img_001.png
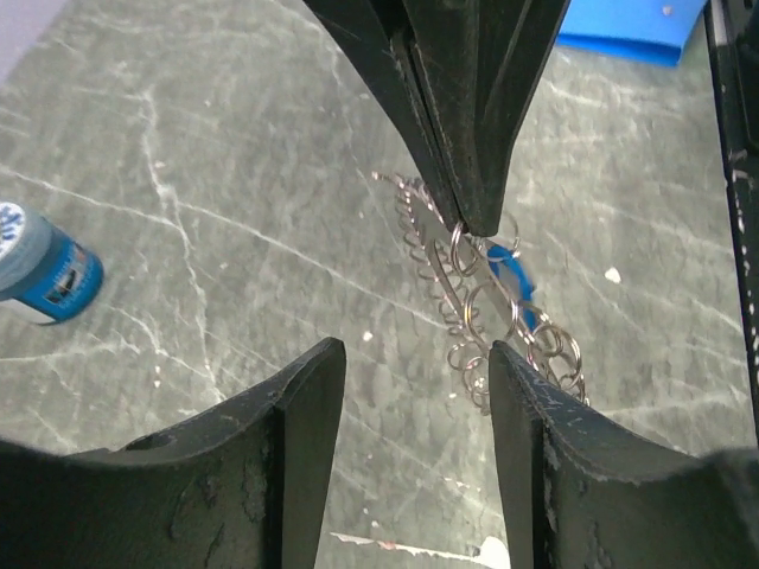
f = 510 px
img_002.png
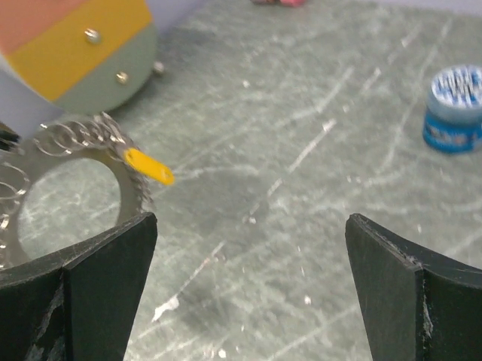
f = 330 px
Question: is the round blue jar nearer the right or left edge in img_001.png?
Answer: left

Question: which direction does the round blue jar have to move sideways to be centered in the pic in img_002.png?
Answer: left

